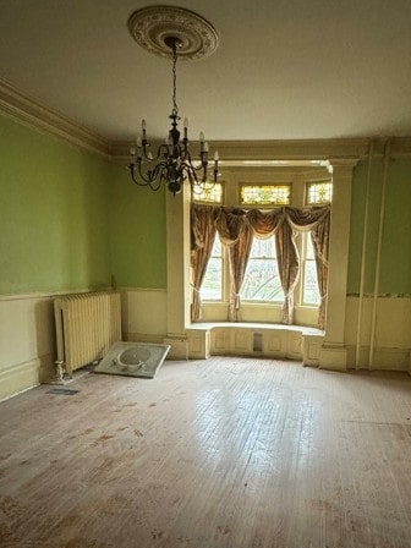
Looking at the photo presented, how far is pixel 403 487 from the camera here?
7.34 feet

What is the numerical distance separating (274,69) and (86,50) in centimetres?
144

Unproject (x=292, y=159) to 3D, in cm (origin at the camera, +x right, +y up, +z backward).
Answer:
(122, 152, -541)

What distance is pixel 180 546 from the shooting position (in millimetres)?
1855

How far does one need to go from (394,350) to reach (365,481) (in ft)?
10.1

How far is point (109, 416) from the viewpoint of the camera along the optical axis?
3.64 metres

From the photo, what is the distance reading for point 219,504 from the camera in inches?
85.8

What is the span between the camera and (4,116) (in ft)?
14.3

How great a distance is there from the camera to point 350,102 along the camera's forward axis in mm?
3872

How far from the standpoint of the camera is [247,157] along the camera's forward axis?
551cm

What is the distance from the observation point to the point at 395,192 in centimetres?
497

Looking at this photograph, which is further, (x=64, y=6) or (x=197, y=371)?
(x=197, y=371)

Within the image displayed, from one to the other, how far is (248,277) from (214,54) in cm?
372

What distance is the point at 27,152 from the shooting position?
15.3 feet

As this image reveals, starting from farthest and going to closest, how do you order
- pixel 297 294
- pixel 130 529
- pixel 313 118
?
pixel 297 294 → pixel 313 118 → pixel 130 529

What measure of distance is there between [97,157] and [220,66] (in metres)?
3.00

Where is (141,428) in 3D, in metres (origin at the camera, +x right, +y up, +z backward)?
(-0.54, -1.35, -3.34)

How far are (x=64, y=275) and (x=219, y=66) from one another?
10.1 ft

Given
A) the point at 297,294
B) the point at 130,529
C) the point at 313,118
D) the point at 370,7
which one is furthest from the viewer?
the point at 297,294

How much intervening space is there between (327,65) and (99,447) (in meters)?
3.46

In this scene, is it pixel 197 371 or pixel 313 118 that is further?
pixel 197 371

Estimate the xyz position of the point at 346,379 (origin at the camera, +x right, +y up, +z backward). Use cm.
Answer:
(181, -136, -464)

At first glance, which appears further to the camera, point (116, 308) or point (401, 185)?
point (116, 308)
